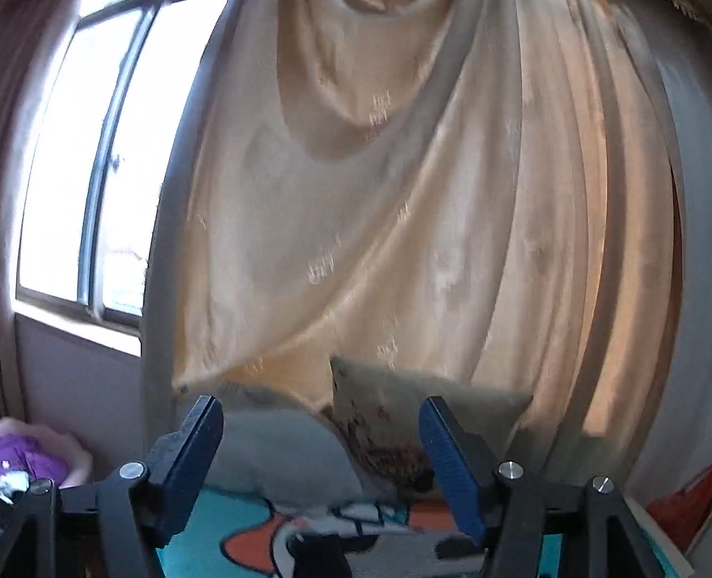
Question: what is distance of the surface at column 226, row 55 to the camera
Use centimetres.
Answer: 51.5

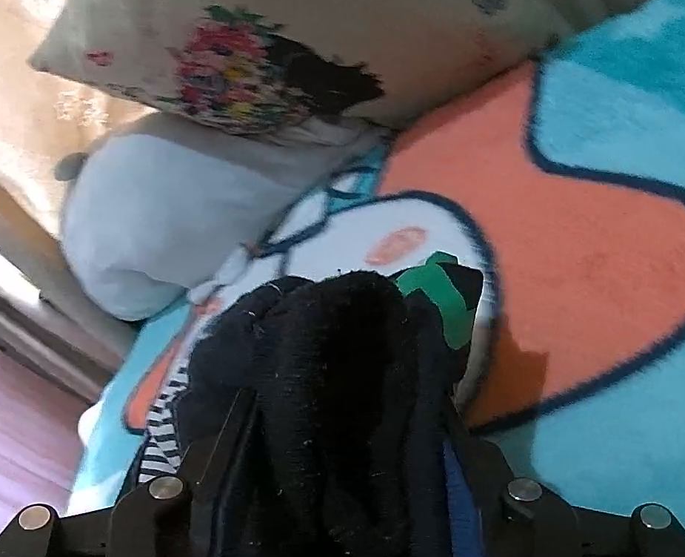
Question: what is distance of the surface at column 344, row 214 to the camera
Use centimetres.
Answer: 34.1

